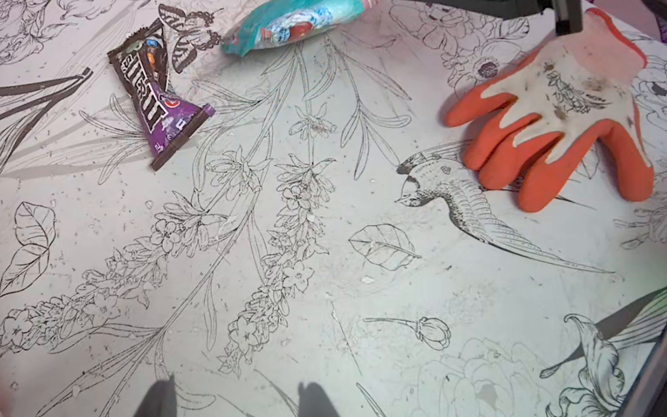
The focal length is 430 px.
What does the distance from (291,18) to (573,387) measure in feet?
0.963

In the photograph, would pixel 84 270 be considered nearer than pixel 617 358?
Yes

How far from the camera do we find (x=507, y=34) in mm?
467

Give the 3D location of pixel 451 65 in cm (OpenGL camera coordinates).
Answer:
(10.7, 13.0, -43.1)

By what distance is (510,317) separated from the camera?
32.8 centimetres

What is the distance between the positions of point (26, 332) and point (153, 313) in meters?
0.080

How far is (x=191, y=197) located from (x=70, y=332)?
11.7cm

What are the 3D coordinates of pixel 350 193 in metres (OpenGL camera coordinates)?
(0.009, 0.012, -0.343)

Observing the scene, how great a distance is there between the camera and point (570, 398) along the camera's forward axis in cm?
31.3

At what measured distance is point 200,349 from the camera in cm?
26.7

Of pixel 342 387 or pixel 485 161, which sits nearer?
pixel 342 387

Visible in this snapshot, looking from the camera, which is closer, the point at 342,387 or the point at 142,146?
the point at 342,387

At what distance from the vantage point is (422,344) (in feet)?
1.000

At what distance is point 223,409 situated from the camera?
257 mm

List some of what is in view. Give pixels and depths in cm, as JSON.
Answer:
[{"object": "teal packet", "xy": [300, 14], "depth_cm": 31.1}, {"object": "worktop", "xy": [309, 265], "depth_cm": 30.9}]

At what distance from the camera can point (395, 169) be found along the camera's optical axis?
36.3cm

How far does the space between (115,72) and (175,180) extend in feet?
0.404

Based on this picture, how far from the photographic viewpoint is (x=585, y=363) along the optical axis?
0.326 m
